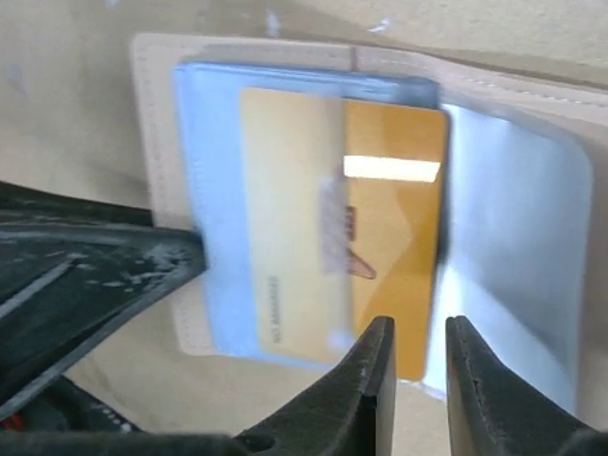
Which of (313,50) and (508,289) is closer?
(508,289)

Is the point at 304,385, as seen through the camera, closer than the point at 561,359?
No

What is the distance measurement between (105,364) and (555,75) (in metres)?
0.284

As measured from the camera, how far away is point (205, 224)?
18.6 centimetres

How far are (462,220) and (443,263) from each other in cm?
1.5

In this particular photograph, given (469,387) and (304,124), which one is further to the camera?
(304,124)

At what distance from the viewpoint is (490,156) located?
0.144 m

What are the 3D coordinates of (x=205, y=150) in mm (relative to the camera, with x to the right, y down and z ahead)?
(-26, -21, 175)

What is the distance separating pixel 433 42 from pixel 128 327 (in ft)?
0.713

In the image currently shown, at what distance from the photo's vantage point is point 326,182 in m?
0.164

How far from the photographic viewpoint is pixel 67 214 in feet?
0.602

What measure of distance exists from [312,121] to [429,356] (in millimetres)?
76

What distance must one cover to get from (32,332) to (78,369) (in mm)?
190

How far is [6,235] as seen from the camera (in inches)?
6.72

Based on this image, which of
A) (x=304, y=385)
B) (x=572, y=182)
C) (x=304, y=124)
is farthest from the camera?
(x=304, y=385)

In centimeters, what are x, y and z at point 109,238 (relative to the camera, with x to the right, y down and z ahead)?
(-5.2, 0.3, 17.9)

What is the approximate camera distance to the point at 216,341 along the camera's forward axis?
0.206m

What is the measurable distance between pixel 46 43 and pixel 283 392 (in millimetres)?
163

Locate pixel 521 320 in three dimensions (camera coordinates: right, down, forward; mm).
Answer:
(57, 24, 150)

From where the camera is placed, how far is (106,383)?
35.0cm

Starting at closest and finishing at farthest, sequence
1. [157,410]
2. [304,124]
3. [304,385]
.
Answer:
[304,124]
[304,385]
[157,410]

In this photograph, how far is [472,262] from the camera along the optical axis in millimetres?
156

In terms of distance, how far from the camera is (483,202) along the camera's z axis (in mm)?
149
